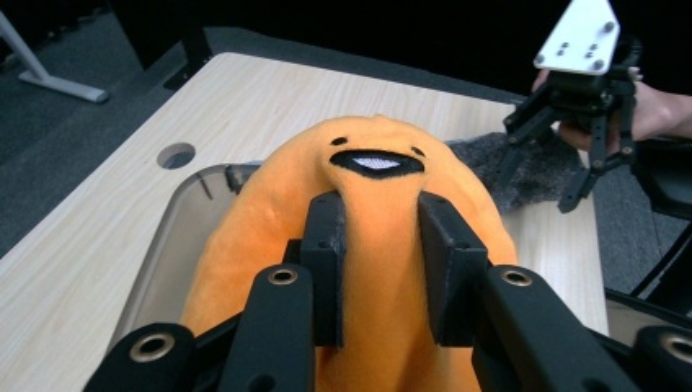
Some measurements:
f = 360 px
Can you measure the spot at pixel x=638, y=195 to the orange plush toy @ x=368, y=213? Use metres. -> That's roughly 1.556 metres.
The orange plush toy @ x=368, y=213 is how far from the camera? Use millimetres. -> That's 96 millimetres.
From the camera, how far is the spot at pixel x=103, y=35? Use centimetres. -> I'd say 200.3 centimetres.
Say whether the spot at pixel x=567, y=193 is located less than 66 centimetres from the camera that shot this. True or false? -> true
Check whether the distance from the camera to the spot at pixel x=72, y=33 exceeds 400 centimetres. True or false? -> false
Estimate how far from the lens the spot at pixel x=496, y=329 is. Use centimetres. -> The spot at pixel x=496, y=329 sits about 6.5 centimetres away.
